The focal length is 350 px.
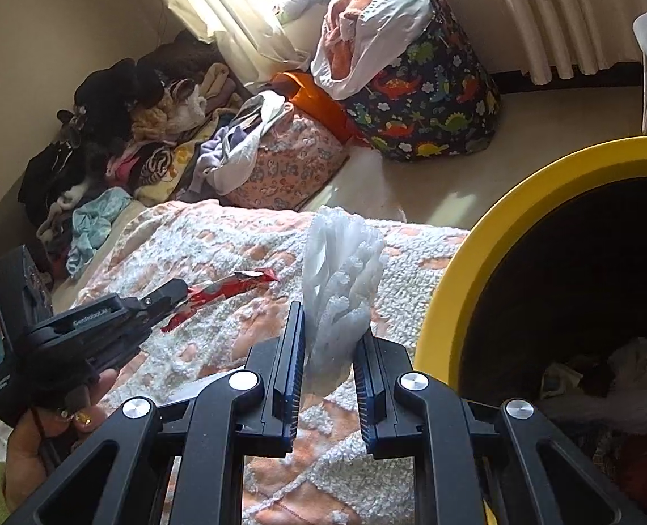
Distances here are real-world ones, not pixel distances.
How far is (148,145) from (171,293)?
5.204 ft

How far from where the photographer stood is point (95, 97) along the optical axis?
1.332 meters

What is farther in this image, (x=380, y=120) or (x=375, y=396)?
(x=380, y=120)

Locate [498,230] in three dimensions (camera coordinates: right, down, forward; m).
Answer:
(0.106, -0.018, 0.191)

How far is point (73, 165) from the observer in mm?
1368

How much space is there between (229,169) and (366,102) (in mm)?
577

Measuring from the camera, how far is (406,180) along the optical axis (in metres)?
1.160

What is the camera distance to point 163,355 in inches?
13.35

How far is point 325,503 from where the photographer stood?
169 millimetres

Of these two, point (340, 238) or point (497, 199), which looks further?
point (497, 199)

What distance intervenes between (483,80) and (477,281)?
42.01 inches

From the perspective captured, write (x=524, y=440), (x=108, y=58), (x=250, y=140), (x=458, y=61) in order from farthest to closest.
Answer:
1. (x=108, y=58)
2. (x=250, y=140)
3. (x=458, y=61)
4. (x=524, y=440)

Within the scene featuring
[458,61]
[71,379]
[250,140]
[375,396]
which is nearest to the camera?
[375,396]

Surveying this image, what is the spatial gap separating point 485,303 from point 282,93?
1.524m

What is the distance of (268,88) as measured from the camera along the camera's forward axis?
4.986 ft

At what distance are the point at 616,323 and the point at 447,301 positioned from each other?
8.82 inches

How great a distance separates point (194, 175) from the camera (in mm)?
1533

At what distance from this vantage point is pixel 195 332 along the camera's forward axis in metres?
0.333

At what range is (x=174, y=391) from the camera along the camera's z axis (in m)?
0.290

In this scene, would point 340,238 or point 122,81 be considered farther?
point 122,81

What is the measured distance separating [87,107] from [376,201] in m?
1.497

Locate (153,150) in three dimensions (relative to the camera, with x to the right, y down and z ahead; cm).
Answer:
(-85.1, -53.7, 151.9)

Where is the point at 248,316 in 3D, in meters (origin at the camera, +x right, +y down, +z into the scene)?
(-0.066, 0.048, 0.302)
